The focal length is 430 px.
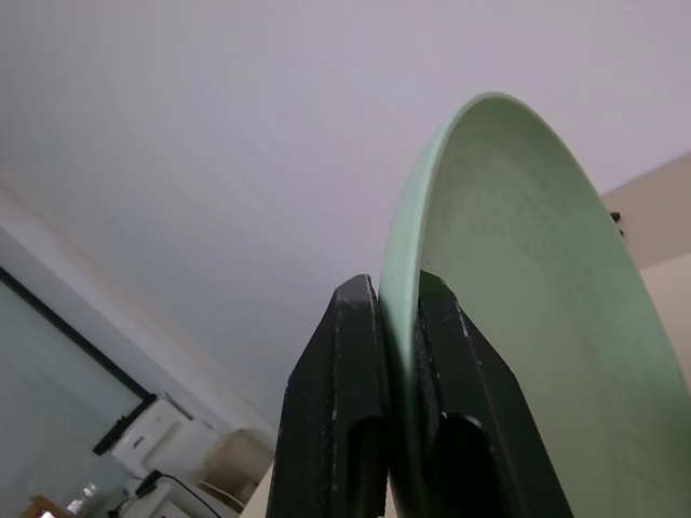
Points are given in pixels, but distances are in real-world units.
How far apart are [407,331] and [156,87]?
0.96 metres

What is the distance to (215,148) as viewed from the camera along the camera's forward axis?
2.924 feet

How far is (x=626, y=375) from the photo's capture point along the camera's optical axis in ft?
0.59

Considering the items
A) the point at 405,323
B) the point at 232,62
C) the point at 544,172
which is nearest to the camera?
the point at 405,323

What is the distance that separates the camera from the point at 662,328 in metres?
0.20

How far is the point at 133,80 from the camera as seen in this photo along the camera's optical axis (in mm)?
872

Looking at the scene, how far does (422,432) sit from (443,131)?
0.07 m

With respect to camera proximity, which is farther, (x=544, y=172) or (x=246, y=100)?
(x=246, y=100)

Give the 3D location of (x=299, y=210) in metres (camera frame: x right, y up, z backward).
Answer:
(-0.087, 0.104, -0.905)

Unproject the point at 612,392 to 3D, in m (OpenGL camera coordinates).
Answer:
(0.113, -0.055, -0.176)

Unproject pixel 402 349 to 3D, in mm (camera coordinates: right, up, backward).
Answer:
(10, -15, -70)

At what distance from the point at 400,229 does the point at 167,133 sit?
95.1 centimetres

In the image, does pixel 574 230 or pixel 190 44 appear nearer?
pixel 574 230

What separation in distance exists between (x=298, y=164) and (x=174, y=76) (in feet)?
1.00

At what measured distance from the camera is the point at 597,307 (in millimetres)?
187

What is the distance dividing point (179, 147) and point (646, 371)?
926 mm

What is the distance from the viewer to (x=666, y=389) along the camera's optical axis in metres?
0.18

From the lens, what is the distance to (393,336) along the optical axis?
0.238 ft

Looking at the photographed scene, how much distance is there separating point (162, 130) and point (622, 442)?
0.96 meters

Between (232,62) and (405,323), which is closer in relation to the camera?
(405,323)

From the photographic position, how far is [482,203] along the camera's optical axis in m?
0.15

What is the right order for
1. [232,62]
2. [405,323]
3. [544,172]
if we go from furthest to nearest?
[232,62] > [544,172] > [405,323]

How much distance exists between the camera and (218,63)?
804 millimetres
